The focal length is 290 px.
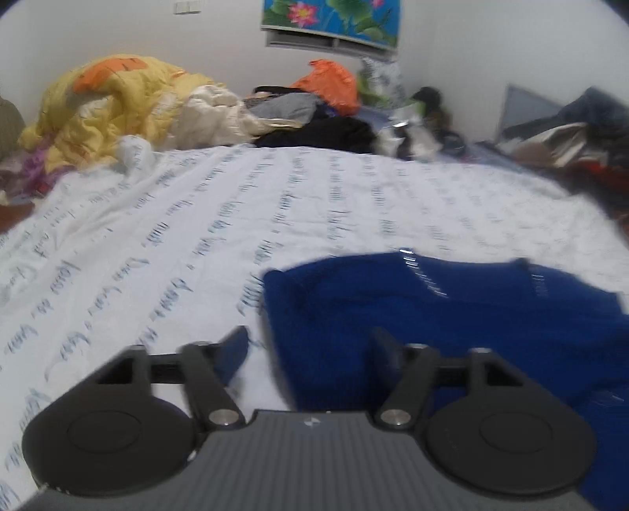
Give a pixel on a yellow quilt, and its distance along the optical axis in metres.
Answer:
(105, 105), 0.490 metres

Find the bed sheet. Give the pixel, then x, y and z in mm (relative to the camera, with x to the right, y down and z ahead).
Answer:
(196,219), at (-136, -51, 327)

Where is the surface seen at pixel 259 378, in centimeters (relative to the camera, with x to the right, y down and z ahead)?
(-3.3, 7.5, 17.5)

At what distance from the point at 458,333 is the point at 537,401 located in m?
0.167

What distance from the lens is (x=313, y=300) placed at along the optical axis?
0.747 feet

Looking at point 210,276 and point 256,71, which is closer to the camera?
point 210,276

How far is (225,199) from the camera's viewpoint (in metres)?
0.375

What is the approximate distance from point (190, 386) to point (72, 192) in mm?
489

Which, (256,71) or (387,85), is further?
(387,85)

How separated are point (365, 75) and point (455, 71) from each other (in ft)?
3.085

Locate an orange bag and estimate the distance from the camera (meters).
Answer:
(330, 84), 1.240 meters

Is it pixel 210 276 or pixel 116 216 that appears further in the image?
pixel 116 216

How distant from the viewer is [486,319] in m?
0.225

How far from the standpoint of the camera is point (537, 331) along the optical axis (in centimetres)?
21.1

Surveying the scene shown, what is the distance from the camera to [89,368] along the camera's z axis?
156mm

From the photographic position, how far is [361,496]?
3.8 cm

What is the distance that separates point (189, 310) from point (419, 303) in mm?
191

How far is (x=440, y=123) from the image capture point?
2278 millimetres

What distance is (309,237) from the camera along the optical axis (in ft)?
1.034

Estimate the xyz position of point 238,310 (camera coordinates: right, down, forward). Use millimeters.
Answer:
(-57, 37, 223)
